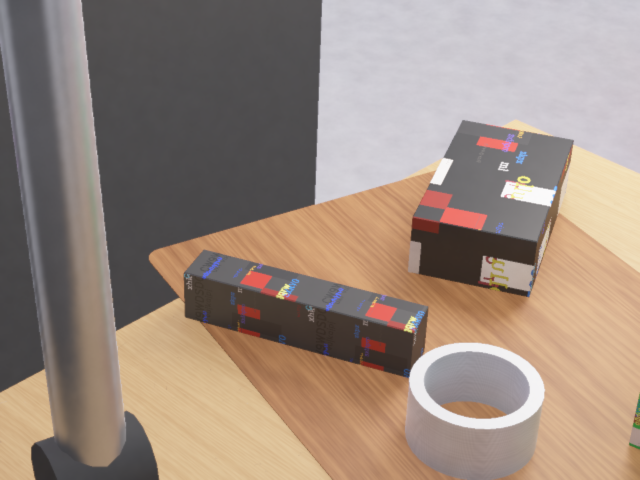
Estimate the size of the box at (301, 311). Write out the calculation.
Actual size ≈ 19.7 cm
Endpoints: (184, 281), (424, 343)
Size in pixels = sqrt((424 - 184)^2 + (343 - 281)^2) = 248 px
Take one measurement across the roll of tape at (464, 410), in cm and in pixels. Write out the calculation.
Actual size ≈ 9.4 cm
Endpoints: (407, 405), (540, 417)
Size in pixels = sqrt((540 - 407)^2 + (417 - 405)^2) = 134 px
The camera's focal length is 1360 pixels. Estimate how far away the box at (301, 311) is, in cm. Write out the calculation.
Depth = focal length * actual size / size in pixels = 1360 * 19.7 / 248 = 108.0 cm
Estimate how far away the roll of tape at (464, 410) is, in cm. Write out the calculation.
Depth = focal length * actual size / size in pixels = 1360 * 9.4 / 134 = 95.4 cm
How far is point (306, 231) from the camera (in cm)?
121.7
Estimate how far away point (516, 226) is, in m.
1.129
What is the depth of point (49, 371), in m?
0.750
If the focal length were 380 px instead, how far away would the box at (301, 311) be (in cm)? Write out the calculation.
Depth = focal length * actual size / size in pixels = 380 * 19.7 / 248 = 30.2 cm
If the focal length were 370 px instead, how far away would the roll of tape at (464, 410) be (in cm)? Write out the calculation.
Depth = focal length * actual size / size in pixels = 370 * 9.4 / 134 = 26.0 cm
